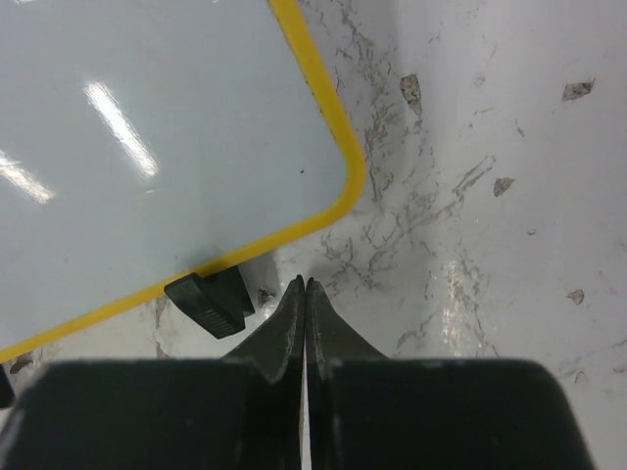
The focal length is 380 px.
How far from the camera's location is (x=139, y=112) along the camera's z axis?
0.132 metres

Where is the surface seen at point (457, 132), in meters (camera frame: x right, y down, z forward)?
(0.054, -0.038, 0.142)

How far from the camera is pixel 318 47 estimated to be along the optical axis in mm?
151

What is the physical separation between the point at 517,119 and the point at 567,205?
3.5 cm

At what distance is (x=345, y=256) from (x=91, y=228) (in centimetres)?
9.7

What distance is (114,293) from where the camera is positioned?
0.146m

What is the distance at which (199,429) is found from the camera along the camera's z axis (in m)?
0.031

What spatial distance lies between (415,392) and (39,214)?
0.515 feet

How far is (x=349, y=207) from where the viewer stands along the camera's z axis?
130mm

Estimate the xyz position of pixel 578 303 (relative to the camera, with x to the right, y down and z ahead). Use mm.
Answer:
(96, 24, 137)

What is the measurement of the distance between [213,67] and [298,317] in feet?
0.283

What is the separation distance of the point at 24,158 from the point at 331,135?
113 millimetres

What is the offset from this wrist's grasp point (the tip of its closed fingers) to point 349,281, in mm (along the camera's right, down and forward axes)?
(17, -2, 6)

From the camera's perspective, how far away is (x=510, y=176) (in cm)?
13.9

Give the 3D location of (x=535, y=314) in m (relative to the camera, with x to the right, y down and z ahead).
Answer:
(0.083, 0.029, 0.140)

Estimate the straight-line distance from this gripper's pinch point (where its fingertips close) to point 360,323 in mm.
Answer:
27

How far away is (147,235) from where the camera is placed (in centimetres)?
13.9

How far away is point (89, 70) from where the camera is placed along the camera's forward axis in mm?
132

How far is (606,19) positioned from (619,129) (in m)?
0.037

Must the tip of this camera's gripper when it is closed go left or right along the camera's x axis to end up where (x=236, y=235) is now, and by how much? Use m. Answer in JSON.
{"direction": "left", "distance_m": 0.025}

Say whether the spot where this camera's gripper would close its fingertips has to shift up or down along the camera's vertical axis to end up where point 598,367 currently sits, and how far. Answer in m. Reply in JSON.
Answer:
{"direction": "down", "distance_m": 0.027}

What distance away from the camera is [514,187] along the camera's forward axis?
13.9cm
